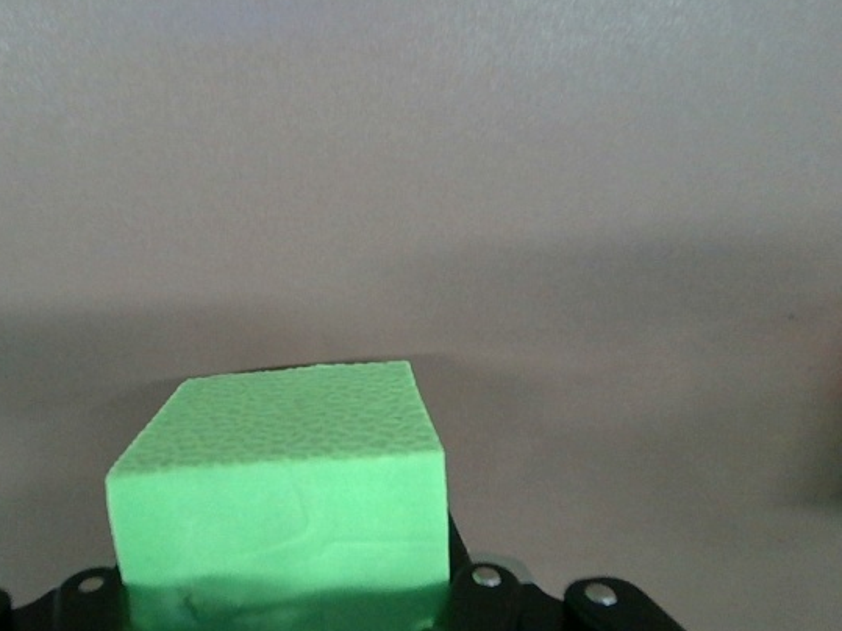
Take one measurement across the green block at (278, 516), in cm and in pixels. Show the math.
Physical size ≈ 6.0 cm
Edges: (111, 521), (446, 511)
Apparent size = √((446 - 111)² + (521 - 511)²) = 335 px
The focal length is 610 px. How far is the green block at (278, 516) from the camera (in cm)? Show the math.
Distance from the camera = focal length × physical size / apparent size = 610 × 6.0 / 335 = 10.9 cm
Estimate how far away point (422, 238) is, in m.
0.172
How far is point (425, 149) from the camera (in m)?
0.167
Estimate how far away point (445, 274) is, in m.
0.175
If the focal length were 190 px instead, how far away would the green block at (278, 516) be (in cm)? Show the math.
Distance from the camera = focal length × physical size / apparent size = 190 × 6.0 / 335 = 3.4 cm
